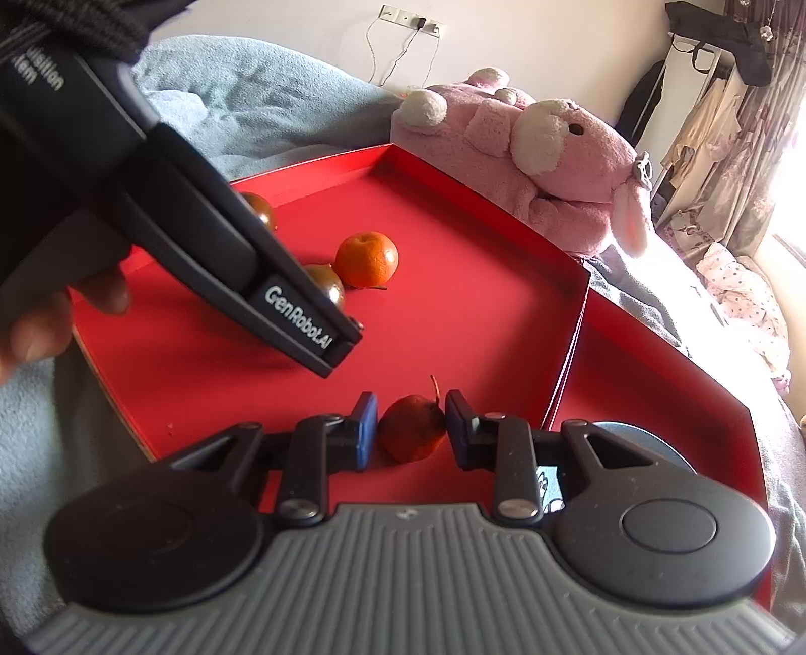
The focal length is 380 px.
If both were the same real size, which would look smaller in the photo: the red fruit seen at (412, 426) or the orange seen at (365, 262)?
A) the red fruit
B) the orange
B) the orange

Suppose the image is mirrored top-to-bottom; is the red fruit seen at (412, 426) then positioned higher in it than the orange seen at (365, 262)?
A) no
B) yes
B) yes

